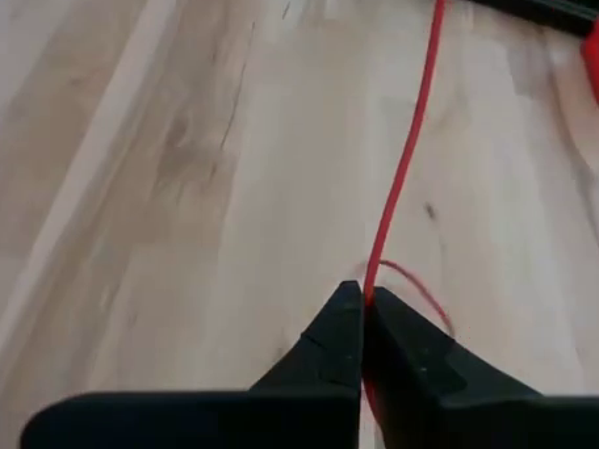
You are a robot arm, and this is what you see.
1. Relative to the camera, is the spot at pixel (364, 93) farther off than the spot at pixel (554, 374)? Answer in JSON.
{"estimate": true}
2. Relative to the camera, is the spot at pixel (100, 221) farther off than the spot at pixel (469, 150)? Answer in JSON.
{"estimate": false}
3. Relative to the camera, is the spot at pixel (132, 361) farther off than the spot at pixel (335, 37)? Answer in JSON.
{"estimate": false}
4. is the camera less than 24 cm away from the spot at pixel (456, 53)
Answer in JSON.
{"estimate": false}
5. What's the as-the-crow-flies distance from the spot at pixel (132, 361) to the spot at pixel (335, 37)? Measure in cm. Answer in JSON.
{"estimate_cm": 28.0}
